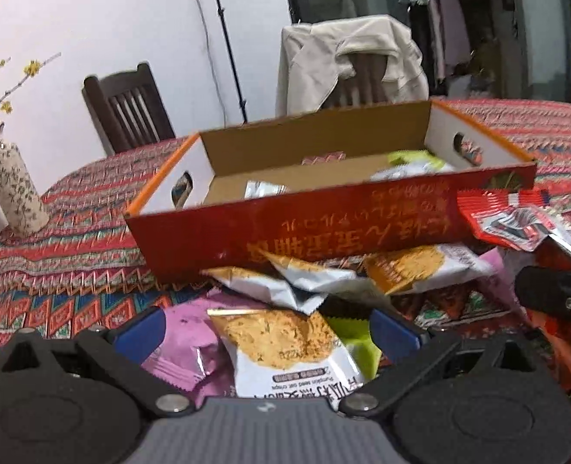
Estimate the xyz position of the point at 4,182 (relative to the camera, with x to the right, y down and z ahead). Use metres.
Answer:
(-0.438, -0.077, 0.358)

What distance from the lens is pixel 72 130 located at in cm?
68.2

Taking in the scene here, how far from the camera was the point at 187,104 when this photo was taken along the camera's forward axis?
134.2 centimetres

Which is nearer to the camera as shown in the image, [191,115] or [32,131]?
[32,131]

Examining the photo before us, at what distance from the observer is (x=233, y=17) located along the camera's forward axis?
150.9cm

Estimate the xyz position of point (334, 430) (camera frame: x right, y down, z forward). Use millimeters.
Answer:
(10, 37, 52)

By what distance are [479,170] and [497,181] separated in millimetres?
22

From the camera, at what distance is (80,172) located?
0.65 m

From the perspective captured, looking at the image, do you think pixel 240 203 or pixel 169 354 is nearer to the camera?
pixel 169 354

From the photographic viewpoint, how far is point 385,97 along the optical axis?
1.13 meters

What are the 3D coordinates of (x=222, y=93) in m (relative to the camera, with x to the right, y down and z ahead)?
(-0.352, -0.794, 1.703)

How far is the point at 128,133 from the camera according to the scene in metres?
0.88

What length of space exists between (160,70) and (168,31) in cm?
26.3

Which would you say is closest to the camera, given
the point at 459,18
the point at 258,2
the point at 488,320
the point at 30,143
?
the point at 488,320

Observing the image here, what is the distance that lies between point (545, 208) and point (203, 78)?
1.68 m

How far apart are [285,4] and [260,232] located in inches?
73.95

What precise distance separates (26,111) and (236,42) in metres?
1.37

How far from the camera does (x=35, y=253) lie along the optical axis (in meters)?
0.35

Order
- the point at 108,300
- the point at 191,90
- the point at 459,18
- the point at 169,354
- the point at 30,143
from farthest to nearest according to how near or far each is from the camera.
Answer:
the point at 459,18
the point at 191,90
the point at 30,143
the point at 108,300
the point at 169,354

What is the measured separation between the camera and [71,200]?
0.51 metres

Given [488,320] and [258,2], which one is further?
[258,2]

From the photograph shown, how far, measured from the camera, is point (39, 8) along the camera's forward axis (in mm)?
491

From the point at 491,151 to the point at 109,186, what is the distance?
58.1 centimetres
